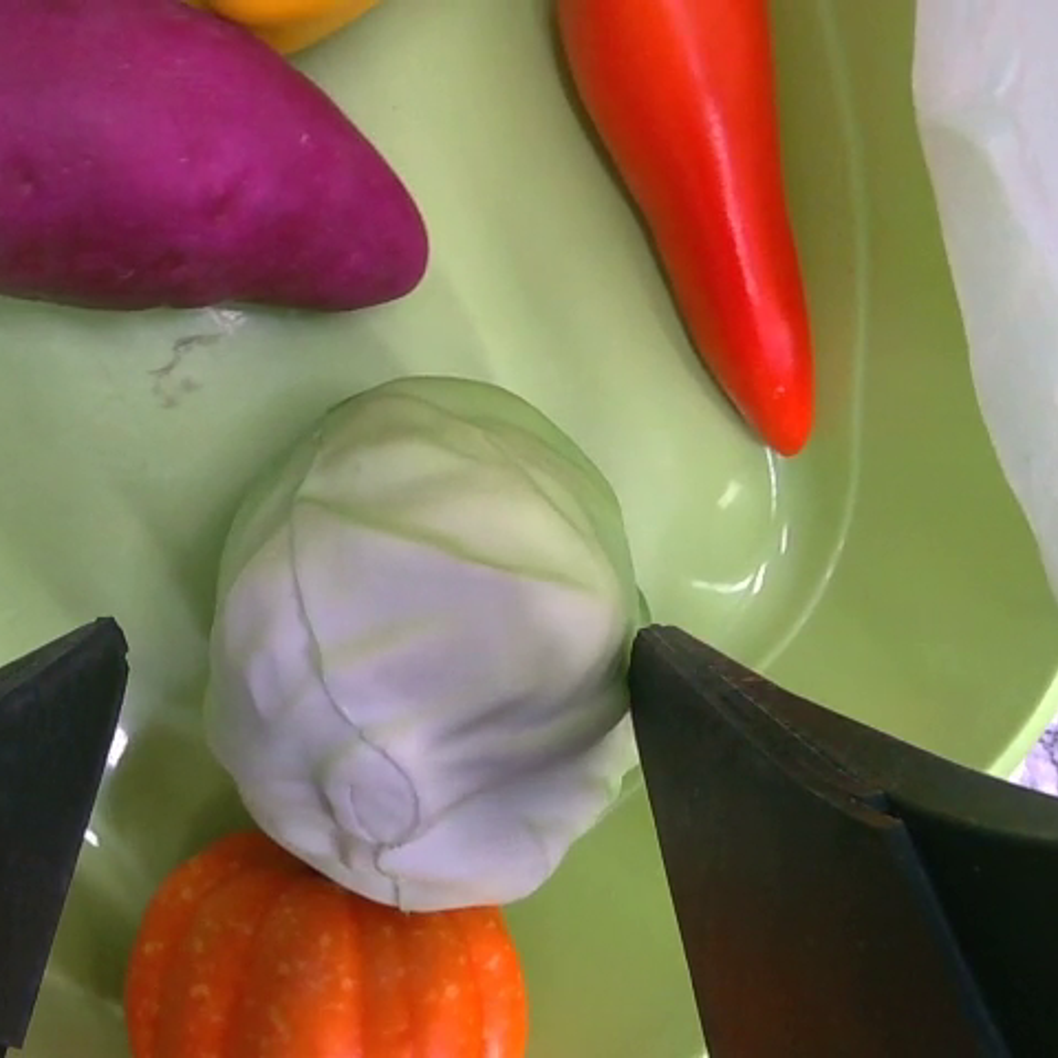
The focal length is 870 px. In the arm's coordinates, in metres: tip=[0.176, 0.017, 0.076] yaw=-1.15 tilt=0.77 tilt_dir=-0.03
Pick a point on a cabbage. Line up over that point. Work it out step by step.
Cabbage: pixel (433, 611)
Spot straight below the gripper: (378, 648)
Gap right in the image ≈ 0.001 m
Gap up in the image ≈ 0.012 m
Image right, in the arm's axes = (cos(yaw), sin(yaw)) = (cos(-1.15), sin(-1.15)) = (0.408, -0.913)
Image up, in the arm's axes = (-sin(yaw), cos(yaw)) = (0.913, 0.408)
Move = gap right · image right + gap up · image up = 0.001 · (0.408, -0.913) + 0.012 · (0.913, 0.408) = (0.011, 0.004) m
Target = tip + move = (0.176, 0.017) + (0.011, 0.004) = (0.187, 0.021) m
Distance to move = √(0.011² + 0.004²) = 0.012 m
Lined up already (within 0.02 m)? 0.012 < 0.02, so yes
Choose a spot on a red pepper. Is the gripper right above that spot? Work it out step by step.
Red pepper: pixel (671, 76)
Spot straight below the gripper: (378, 648)
Gap right in the image ≈ 0.081 m
Gap up in the image ≈ 0.110 m
Image right, in the arm's axes = (cos(yaw), sin(yaw)) = (cos(-1.15), sin(-1.15)) = (0.408, -0.913)
Image up, in the arm's axes = (-sin(yaw), cos(yaw)) = (0.913, 0.408)
Move = gap right · image right + gap up · image up = 0.081 · (0.408, -0.913) + 0.110 · (0.913, 0.408) = (0.133, -0.029) m
Target = tip + move = (0.176, 0.017) + (0.133, -0.029) = (0.309, -0.012) m
Distance to move = √(0.133² + (-0.029)²) = 0.136 m
Lined up (within 0.02 m)? 0.136 ≥ 0.02, so no
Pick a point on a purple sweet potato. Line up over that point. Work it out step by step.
Purple sweet potato: pixel (80, 153)
Spot straight below the gripper: (378, 648)
Gap right in the image ≈ -0.042 m
Gap up in the image ≈ 0.080 m
Image right, in the arm's axes = (cos(yaw), sin(yaw)) = (cos(-1.15), sin(-1.15)) = (0.408, -0.913)
Image up, in the arm's axes = (-sin(yaw), cos(yaw)) = (0.913, 0.408)
Move = gap right · image right + gap up · image up = -0.042 · (0.408, -0.913) + 0.080 · (0.913, 0.408) = (0.056, 0.071) m
Target = tip + move = (0.176, 0.017) + (0.056, 0.071) = (0.232, 0.088) m
Distance to move = √(0.056² + 0.071²) = 0.090 m
Lined up already (within 0.02 m)? 0.090 ≥ 0.02, so no
